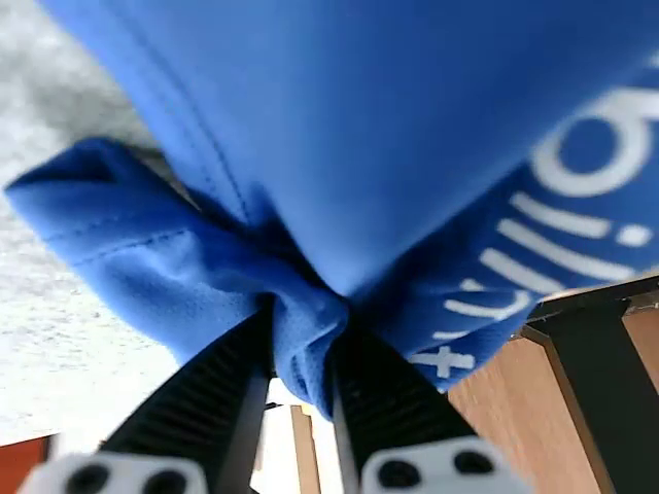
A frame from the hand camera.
What is the depth value of the surface at column 62, row 121, in cm?
10.0
Of the surface at column 441, row 445 and the surface at column 197, row 132, which lies nearer to the camera?
surface at column 441, row 445
Which is more close to camera, the surface at column 82, row 352 or the surface at column 379, row 454?
surface at column 379, row 454
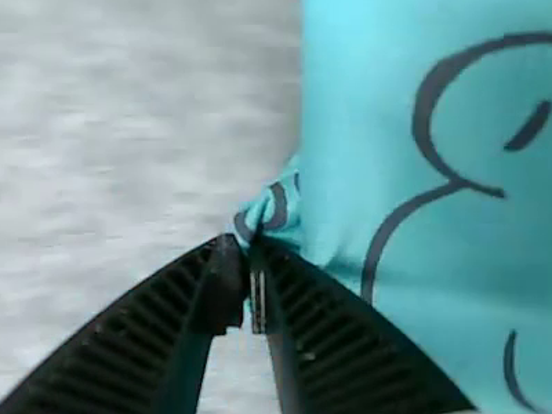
What is the depth value of the surface at column 145, row 336, in cm?
10.1
Of the surface at column 115, row 2 and the surface at column 457, row 405, which lies nearer to the camera?
surface at column 457, row 405
Which is more close to camera, the surface at column 232, row 206 or the surface at column 355, row 398?
surface at column 355, row 398
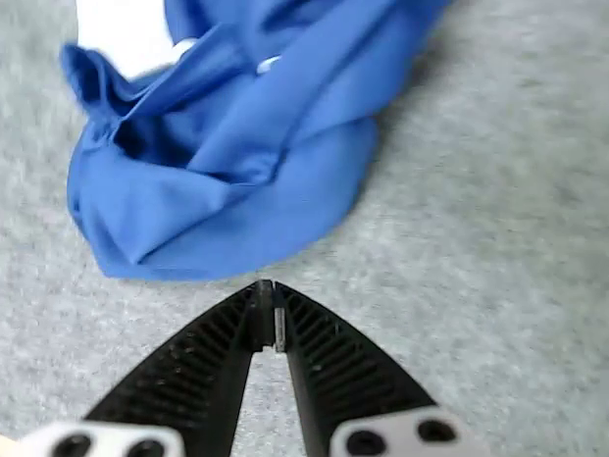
What is the depth value of the blue shirt at column 243, row 138, in cm?
20.6
Of the surface at column 373, row 427 and the surface at column 541, row 399, which lies nearer to the camera?
surface at column 373, row 427
Which is more close to camera, the surface at column 568, row 116 or the surface at column 208, row 446?
surface at column 208, row 446
